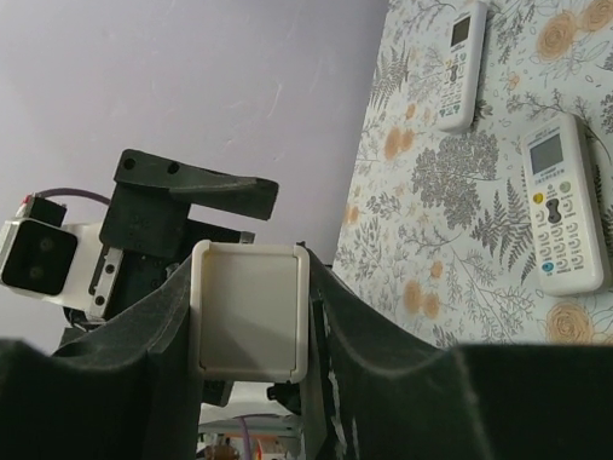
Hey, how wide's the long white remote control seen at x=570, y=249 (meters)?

0.045

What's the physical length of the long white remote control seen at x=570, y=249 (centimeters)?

12.8

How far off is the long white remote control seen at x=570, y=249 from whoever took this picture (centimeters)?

32.3

